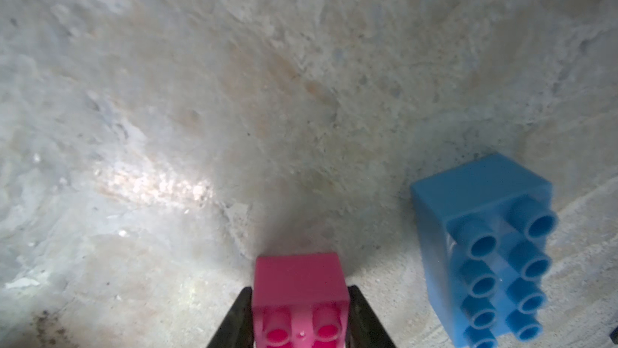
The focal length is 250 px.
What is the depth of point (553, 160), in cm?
9.3
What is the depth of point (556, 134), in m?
0.089
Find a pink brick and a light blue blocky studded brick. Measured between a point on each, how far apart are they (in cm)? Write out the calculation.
Pink brick: at (300, 299), depth ≈ 8.1 cm
Light blue blocky studded brick: at (486, 219), depth ≈ 7.2 cm
Gap across the image ≈ 5.9 cm
Depth gap = 8.1 - 7.2 = 0.9 cm
Total distance = sqrt(gap across the image^2 + depth gap^2) = sqrt(5.9^2 + 0.9^2) = 6.0 cm
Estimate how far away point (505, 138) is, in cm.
8.6
